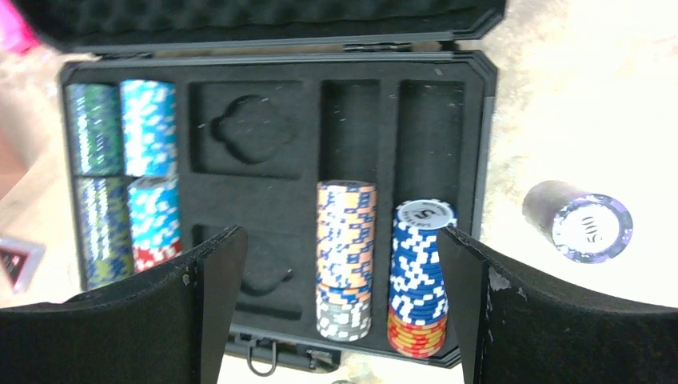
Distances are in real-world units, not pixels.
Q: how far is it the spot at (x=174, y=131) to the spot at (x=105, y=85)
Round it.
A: 3 inches.
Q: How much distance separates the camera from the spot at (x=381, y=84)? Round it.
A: 9 inches.
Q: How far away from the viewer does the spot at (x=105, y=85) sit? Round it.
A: 11 inches.
